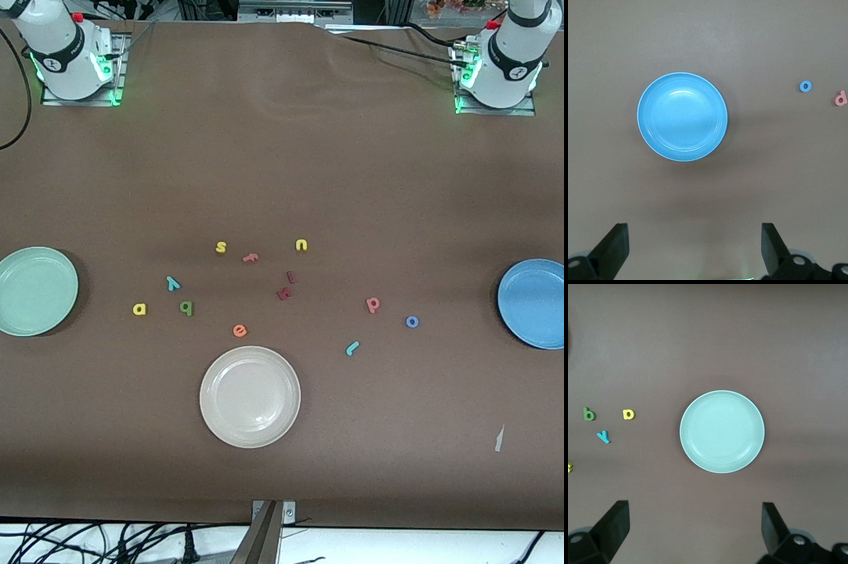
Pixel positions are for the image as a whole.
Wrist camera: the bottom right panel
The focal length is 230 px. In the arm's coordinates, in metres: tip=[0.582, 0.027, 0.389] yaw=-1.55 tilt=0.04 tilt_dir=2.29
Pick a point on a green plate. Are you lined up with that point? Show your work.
Green plate: pixel (722, 431)
Going straight down, the gripper lands at: (711, 427)
Error right in the image ≈ 0.028 m
Error up in the image ≈ -0.011 m
Image right, in the arm's axes = (cos(yaw), sin(yaw)) = (cos(-1.55), sin(-1.55)) = (0.021, -1.000)
Image up, in the arm's axes = (-sin(yaw), cos(yaw)) = (1.000, 0.021)
Move = error right × image right + error up × image up = 0.028 × (0.021, -1.000) + (-0.011) × (1.000, 0.021) = (-0.010, -0.028) m
Target = tip + move = (0.582, 0.027) + (-0.010, -0.028) = (0.572, -0.001) m
Length of the move = √((-0.010)² + (-0.028)²) = 0.030 m
Lined up (within 0.02 m)? 0.030 ≥ 0.02, so no
